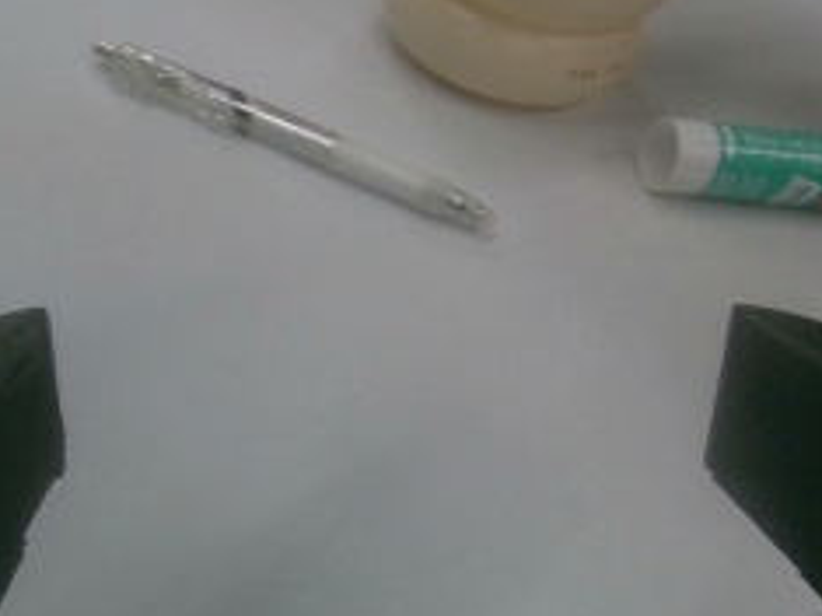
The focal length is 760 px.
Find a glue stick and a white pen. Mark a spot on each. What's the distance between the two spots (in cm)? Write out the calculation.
Glue stick: pixel (750, 162), depth: about 24.9 cm
White pen: pixel (204, 99), depth: about 25.4 cm
Offset in the image plane: about 18.2 cm
Depth offset = 25.4 - 24.9 = 0.5 cm
Total distance = sqrt(offset in the image plane^2 + depth offset^2) = sqrt(18.2^2 + 0.5^2) = 18.2 cm
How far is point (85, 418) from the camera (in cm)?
17.1
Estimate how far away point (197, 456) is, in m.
0.17
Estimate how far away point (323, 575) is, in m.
0.15
